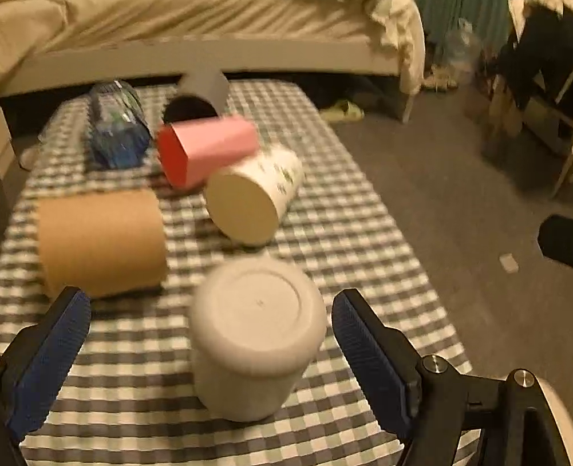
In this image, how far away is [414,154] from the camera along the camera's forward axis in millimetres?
1452

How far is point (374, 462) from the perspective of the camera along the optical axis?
20.0cm

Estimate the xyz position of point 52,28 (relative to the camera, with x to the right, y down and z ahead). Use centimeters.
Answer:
(-80.2, -72.7, 88.9)

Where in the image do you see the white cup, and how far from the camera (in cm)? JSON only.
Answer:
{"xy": [256, 336], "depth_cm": 15.1}

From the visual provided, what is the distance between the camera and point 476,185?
137.3 cm

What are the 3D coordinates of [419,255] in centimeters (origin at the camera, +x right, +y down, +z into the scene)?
(41.7, 7.6, 104.6)

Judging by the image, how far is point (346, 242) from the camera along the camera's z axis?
333 millimetres

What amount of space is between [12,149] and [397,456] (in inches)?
59.48

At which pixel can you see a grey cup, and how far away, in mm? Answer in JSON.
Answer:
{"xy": [201, 95], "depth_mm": 367}

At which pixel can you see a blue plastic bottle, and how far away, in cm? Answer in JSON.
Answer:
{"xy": [118, 133], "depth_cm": 32.2}

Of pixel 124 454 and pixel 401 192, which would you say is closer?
pixel 124 454

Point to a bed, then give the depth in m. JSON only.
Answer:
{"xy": [201, 18], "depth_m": 1.054}

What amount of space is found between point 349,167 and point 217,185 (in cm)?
18.9

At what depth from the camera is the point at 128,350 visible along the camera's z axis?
0.228 metres

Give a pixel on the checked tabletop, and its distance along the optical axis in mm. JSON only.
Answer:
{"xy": [166, 453], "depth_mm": 184}

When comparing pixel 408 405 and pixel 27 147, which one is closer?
pixel 408 405

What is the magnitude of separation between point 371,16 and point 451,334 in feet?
4.302

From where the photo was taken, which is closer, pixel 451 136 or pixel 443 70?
pixel 451 136

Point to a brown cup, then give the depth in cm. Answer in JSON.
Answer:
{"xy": [103, 243], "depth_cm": 20.6}

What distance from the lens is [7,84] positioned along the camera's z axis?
3.034 ft

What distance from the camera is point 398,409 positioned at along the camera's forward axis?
0.245ft

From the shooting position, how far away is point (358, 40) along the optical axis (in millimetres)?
1258

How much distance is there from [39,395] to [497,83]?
6.965ft
